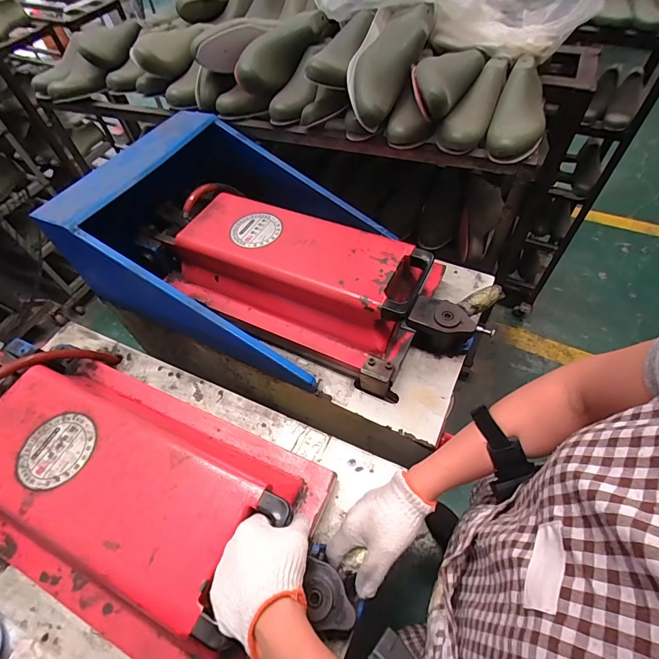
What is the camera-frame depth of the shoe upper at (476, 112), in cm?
71.7
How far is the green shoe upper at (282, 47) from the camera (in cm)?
81.0
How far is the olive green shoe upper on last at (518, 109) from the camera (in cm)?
70.1
